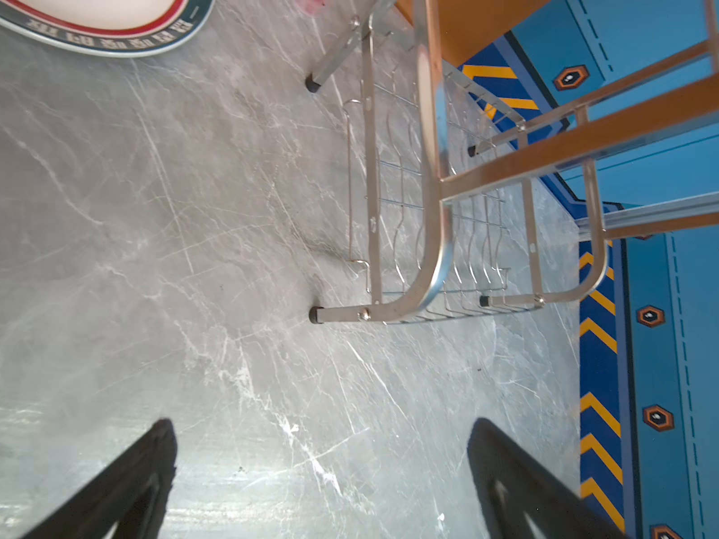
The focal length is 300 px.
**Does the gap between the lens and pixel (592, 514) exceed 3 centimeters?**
yes

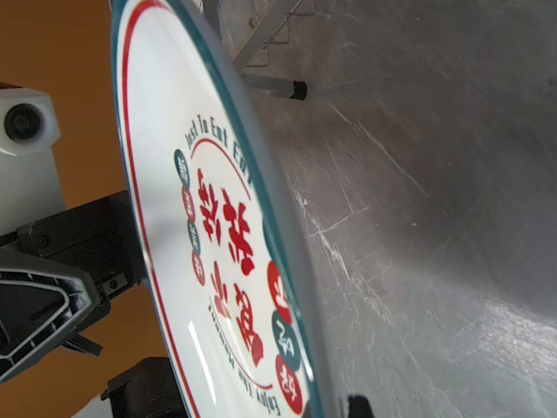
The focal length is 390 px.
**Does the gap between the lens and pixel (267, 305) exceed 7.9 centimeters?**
yes

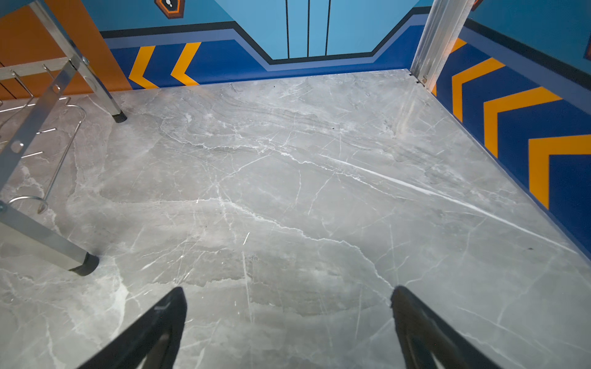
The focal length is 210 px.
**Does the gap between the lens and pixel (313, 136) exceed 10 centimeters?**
yes

